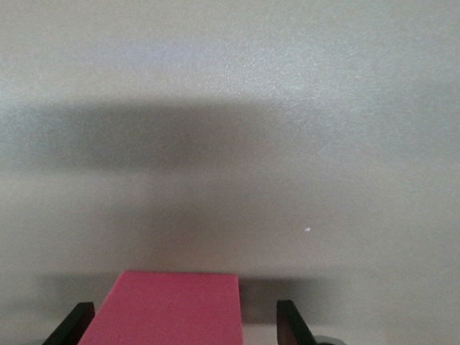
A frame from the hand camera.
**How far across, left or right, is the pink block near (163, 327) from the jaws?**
left by 0.006 metres

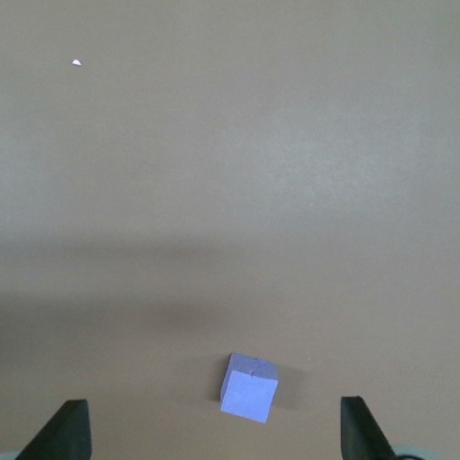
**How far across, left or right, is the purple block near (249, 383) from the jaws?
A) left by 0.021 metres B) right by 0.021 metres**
B) right by 0.021 metres

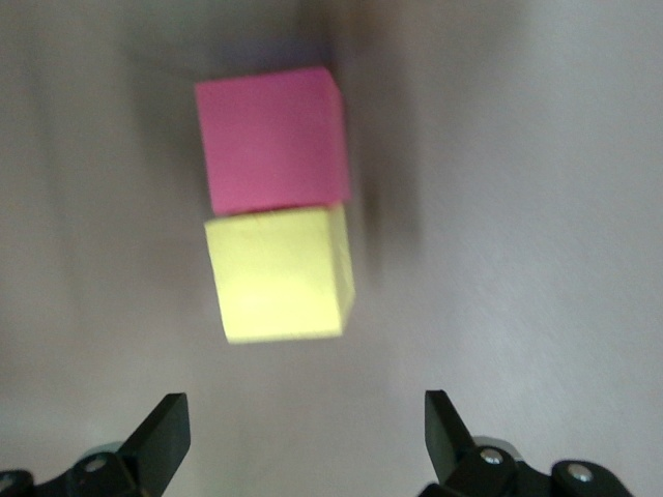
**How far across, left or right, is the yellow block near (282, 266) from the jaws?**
left by 0.012 metres

